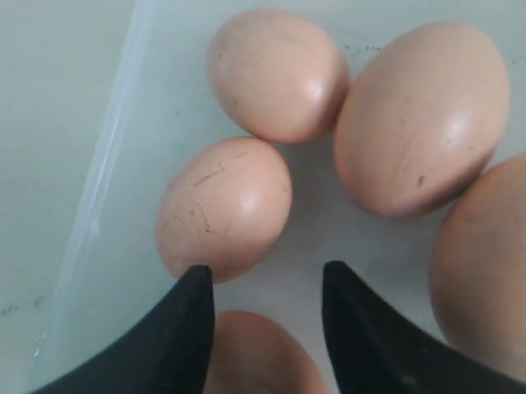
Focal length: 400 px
[INFO] the smooth brown egg at pixel (477, 274) L/R: right
[INFO] Gripper-view vertical move to the smooth brown egg at pixel (477, 274): up
